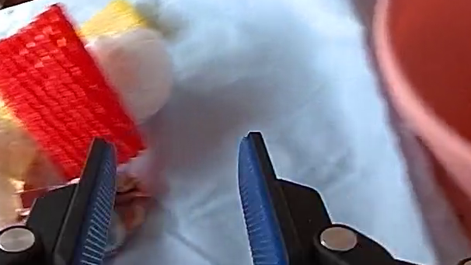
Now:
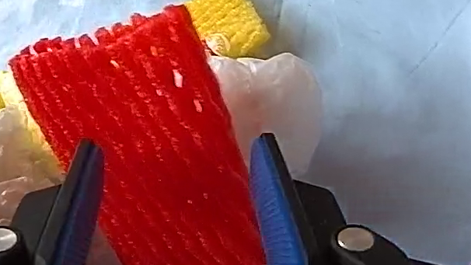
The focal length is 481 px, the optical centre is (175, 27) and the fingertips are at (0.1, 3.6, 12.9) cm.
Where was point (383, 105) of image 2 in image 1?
[229, 55]
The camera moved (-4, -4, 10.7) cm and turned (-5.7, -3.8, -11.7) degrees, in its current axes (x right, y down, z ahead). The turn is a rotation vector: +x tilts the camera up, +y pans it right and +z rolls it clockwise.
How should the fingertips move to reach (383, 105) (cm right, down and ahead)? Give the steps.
Same point in image 1: (229, 55)
Lens distortion: too large to triangulate
Depth ≈ 20.0 cm
Right of the camera ≈ 9.3 cm
Down from the camera ≈ 3.5 cm
Offset = (right, down, depth) − fingertips = (9.3, 3.5, 20.0) − (0.1, 3.6, 12.9) = (9.2, -0.1, 7.1) cm
Between the fingers? no
